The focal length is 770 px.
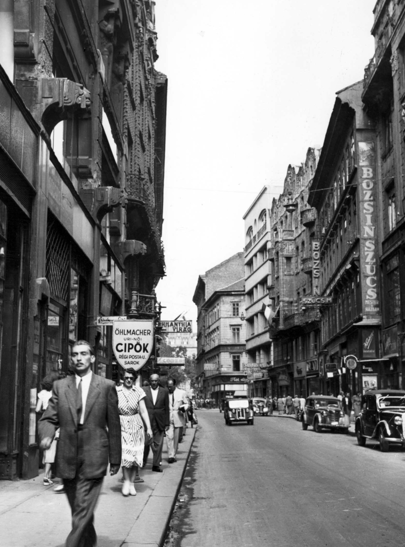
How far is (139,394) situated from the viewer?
40.2ft

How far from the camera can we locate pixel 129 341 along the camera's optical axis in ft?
49.1

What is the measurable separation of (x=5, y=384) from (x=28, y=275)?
76.5 inches

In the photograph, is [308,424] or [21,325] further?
[308,424]

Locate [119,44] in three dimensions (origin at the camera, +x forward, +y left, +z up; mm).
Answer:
(28492, 3076, 8459)

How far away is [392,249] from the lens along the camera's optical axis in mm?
37419

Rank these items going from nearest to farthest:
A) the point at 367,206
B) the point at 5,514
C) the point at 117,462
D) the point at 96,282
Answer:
the point at 117,462
the point at 5,514
the point at 96,282
the point at 367,206

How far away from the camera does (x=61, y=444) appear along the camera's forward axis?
21.7 ft

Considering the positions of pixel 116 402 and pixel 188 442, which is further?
pixel 188 442

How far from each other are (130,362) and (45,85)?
17.9ft

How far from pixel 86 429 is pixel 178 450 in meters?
15.4

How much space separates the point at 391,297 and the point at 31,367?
1130 inches

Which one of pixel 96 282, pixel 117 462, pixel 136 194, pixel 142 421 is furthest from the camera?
pixel 136 194

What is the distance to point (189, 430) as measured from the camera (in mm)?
37415

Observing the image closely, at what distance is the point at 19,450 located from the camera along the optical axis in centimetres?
1286

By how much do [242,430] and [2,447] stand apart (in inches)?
960

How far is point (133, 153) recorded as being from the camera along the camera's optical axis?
117 ft

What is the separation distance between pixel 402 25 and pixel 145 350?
25.4m

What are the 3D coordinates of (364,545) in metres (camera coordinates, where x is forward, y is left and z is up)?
(8.05, -1.69, -2.84)

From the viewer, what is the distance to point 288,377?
77.9 meters

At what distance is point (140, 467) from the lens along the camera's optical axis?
492 inches

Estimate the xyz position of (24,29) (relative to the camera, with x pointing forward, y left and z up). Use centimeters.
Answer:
(1392, 320, 438)

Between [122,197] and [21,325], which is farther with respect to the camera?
[122,197]
